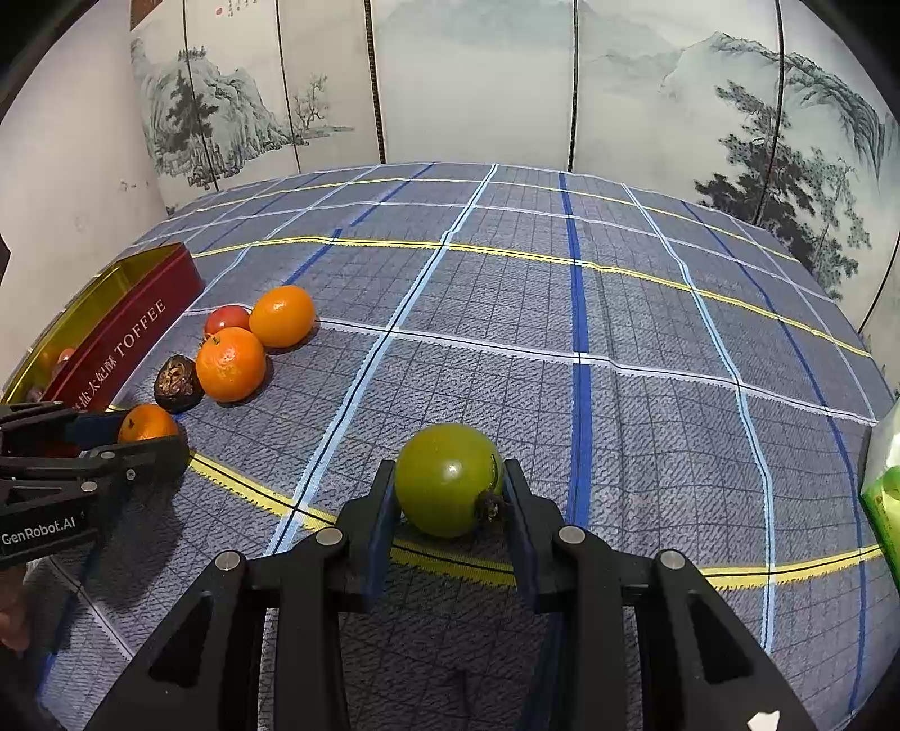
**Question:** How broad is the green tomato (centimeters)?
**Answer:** Approximately 3.2 cm.

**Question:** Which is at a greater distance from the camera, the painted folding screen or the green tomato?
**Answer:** The painted folding screen.

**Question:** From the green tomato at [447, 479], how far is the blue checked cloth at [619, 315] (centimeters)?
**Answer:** Approximately 16.1 cm.

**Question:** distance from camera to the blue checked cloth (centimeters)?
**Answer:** Approximately 19.2 cm.

